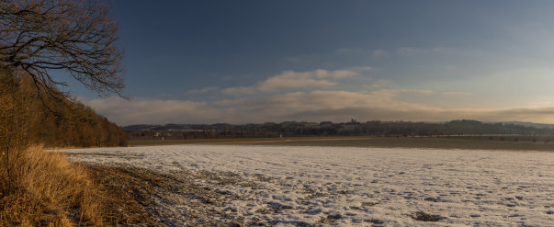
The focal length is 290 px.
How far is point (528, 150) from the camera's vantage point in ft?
140

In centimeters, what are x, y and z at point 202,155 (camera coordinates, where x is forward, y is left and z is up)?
(2730, 690, -392)

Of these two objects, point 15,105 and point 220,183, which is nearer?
point 15,105

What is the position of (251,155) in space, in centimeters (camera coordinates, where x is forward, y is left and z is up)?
(2826, 247, -406)

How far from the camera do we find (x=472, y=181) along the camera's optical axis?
13.2m

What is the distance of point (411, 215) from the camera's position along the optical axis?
7983 millimetres

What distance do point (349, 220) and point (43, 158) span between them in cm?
1119

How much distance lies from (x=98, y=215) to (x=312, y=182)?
8571 millimetres

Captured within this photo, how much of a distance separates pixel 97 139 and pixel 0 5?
6706cm

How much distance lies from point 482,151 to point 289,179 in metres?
36.0

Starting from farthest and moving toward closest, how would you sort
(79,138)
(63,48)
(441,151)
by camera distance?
1. (79,138)
2. (441,151)
3. (63,48)

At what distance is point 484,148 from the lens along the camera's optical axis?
4636 cm

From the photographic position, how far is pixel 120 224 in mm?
6898

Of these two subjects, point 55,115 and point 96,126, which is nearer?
point 55,115

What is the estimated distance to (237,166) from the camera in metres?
18.6

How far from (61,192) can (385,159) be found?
21985 millimetres

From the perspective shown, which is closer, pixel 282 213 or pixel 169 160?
pixel 282 213

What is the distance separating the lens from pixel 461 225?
7038 millimetres

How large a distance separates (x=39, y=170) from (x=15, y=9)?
4760 millimetres

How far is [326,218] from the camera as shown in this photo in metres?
7.83

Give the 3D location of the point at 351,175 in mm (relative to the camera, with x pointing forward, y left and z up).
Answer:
(14976, -3800, -3185)

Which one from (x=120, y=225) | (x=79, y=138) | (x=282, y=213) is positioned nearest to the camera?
(x=120, y=225)

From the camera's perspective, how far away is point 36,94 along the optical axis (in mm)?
12375
